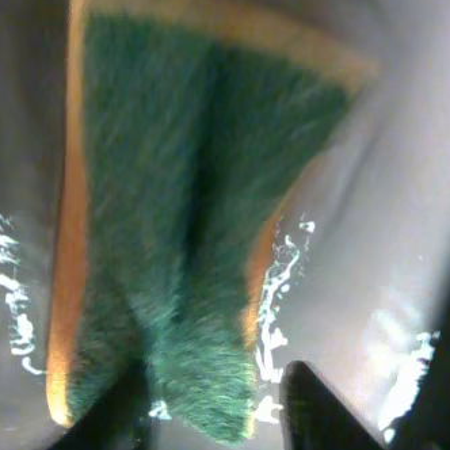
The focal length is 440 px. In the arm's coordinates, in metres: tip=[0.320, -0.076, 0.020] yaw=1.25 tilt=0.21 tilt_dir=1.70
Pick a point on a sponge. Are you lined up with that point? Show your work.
Sponge: at (213, 90)
Spot straight below the gripper: (202, 337)
Error right in the image ≈ 0.004 m
Error up in the image ≈ 0.059 m
Image right, in the arm's axes = (cos(yaw), sin(yaw)) = (cos(1.25), sin(1.25)) = (0.315, 0.949)
Image up, in the arm's axes = (-sin(yaw), cos(yaw)) = (-0.949, 0.315)
Move = error right × image right + error up × image up = 0.004 × (0.315, 0.949) + 0.059 × (-0.949, 0.315) = (-0.055, 0.022) m
Target = tip + move = (0.320, -0.076) + (-0.055, 0.022) = (0.265, -0.054) m
Distance to move = √((-0.055)² + 0.022²) = 0.059 m
Lined up (within 0.02 m)? 0.059 ≥ 0.02, so no
